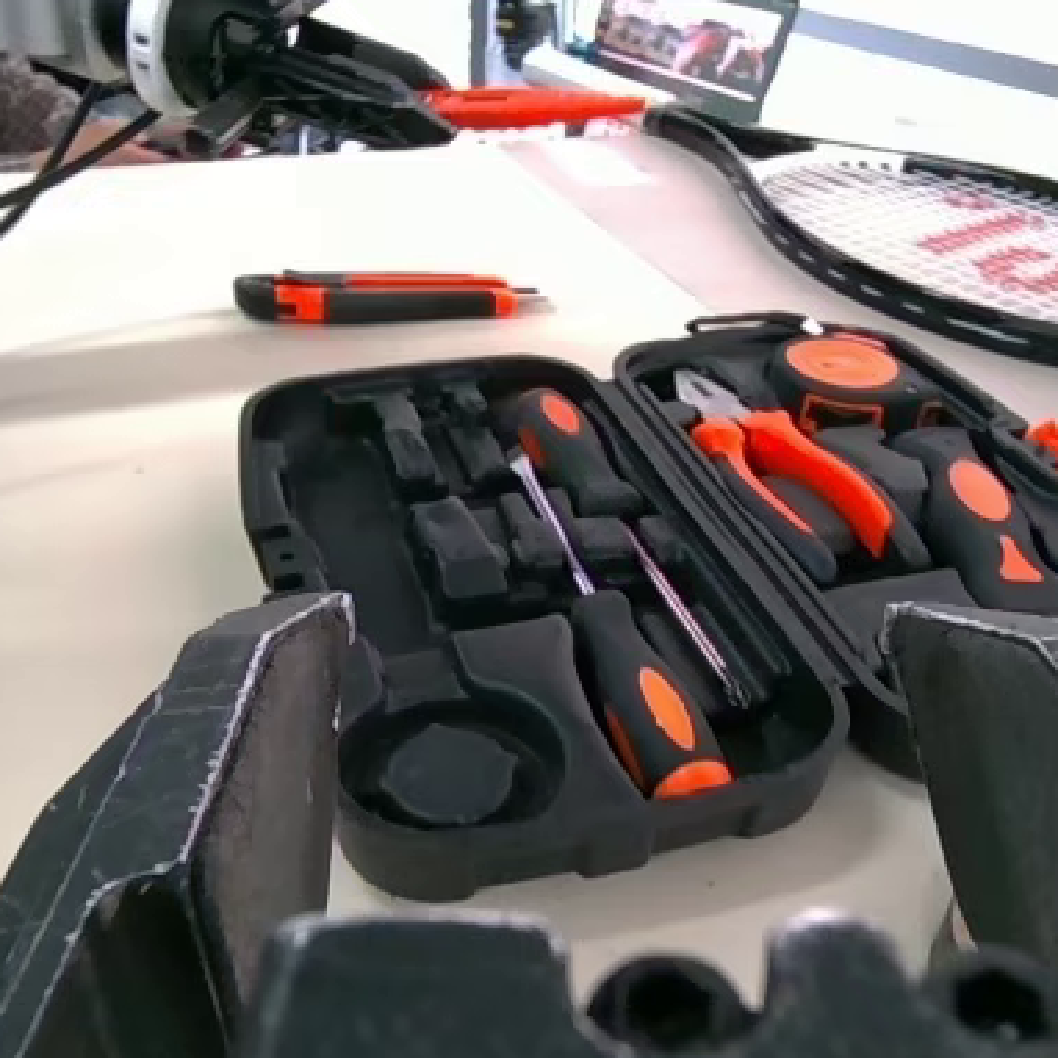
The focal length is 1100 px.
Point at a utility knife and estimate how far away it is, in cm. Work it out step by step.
Pixel: (380, 292)
Opposite edges: (236, 297), (524, 302)
Size in the image = sqrt((524 - 236)**2 + (302 - 297)**2) = 288 px
Physical size ~ 14.1 cm
Distance from the camera = focal length * physical size / size in the image = 1100 * 14.1 / 288 = 53.9 cm
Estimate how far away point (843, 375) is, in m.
0.443
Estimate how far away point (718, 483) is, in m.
0.372
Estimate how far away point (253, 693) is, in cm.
7.5
